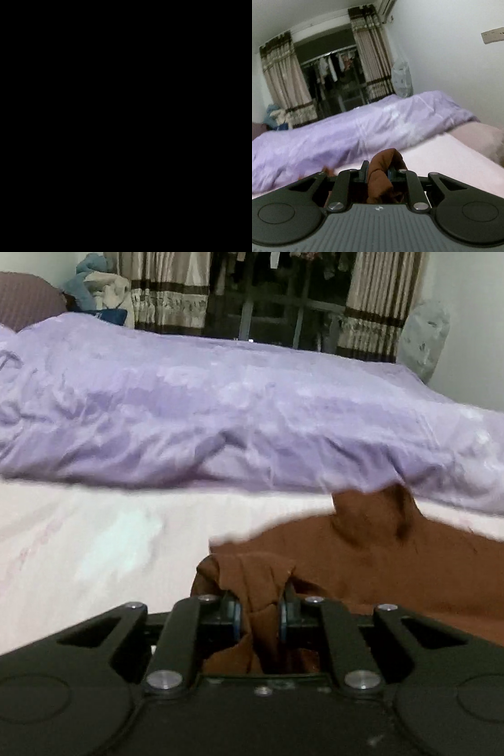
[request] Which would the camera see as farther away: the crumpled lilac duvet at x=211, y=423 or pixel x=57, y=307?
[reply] Pixel x=57, y=307.
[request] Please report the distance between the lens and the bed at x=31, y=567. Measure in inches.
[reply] 13.7 in.
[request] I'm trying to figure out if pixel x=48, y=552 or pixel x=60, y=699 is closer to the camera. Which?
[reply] Pixel x=60, y=699.
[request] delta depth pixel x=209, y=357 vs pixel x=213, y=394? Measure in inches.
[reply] 17.3 in.
